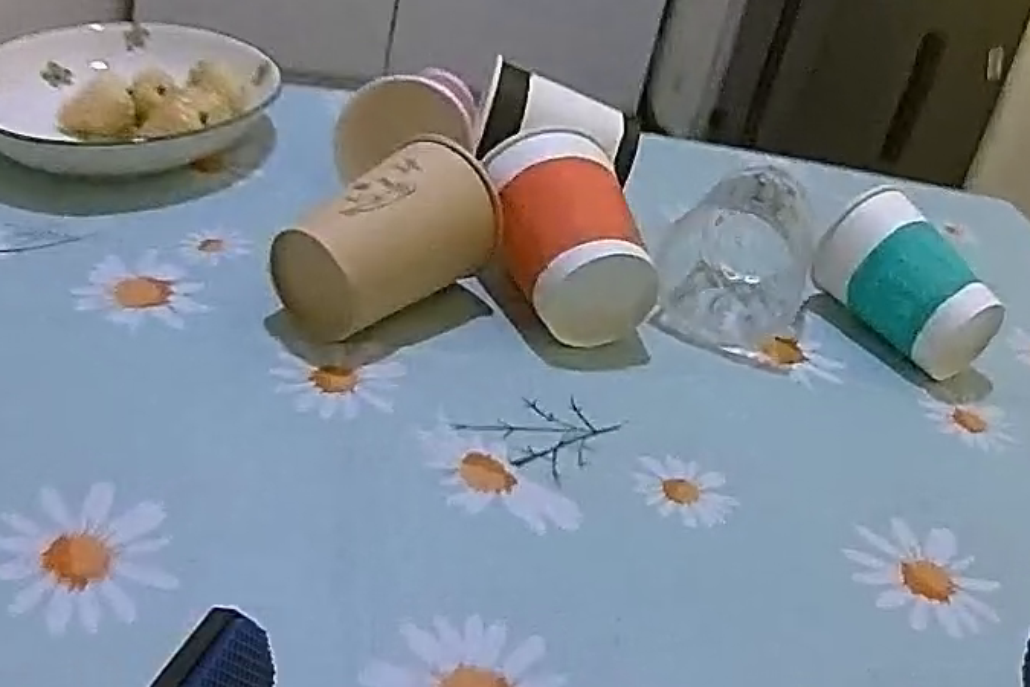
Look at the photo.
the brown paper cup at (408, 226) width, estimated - 5.7 centimeters.
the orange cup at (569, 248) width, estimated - 6.1 centimeters.
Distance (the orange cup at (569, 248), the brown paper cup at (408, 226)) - 7.0 centimeters.
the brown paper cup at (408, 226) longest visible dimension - 10.3 centimeters.
